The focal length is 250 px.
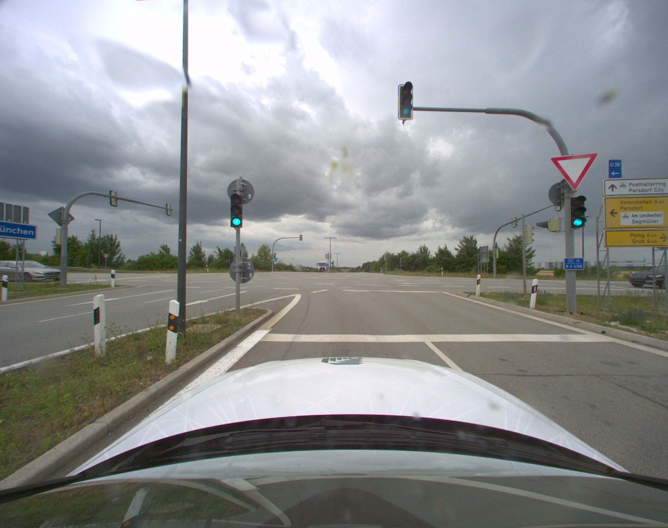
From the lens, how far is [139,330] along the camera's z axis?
571 centimetres

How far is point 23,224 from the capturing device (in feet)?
40.8

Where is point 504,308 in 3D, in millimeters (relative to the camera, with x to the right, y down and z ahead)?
(5567, 1529, 8408)

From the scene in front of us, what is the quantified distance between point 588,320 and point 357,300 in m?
6.80

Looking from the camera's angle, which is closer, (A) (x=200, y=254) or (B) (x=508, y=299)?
(B) (x=508, y=299)

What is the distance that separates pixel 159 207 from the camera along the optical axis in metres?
20.8

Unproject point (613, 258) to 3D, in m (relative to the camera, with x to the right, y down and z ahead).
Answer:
(7.55, -0.12, 6.87)

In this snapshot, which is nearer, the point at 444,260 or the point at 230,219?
the point at 230,219

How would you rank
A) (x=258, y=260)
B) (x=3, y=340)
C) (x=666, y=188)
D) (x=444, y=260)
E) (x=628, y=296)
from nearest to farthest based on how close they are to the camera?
(x=3, y=340), (x=666, y=188), (x=628, y=296), (x=444, y=260), (x=258, y=260)

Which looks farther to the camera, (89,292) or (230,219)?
(89,292)

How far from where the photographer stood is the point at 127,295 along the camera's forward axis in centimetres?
1181

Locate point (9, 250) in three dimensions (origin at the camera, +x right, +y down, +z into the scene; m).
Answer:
(-54.34, -1.87, 41.26)

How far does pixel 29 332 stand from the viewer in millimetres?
5659

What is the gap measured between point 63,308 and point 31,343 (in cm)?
509

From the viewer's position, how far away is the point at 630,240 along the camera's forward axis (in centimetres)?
841

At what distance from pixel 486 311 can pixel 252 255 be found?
4489cm

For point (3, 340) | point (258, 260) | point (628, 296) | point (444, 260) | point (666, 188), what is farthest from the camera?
point (258, 260)

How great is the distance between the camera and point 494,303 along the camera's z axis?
9.52 meters

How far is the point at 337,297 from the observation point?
1117cm

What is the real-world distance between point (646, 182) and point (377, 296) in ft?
33.0

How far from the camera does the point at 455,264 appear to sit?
42.8m

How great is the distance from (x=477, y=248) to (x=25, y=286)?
49104 mm

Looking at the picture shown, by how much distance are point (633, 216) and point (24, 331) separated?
17685 mm
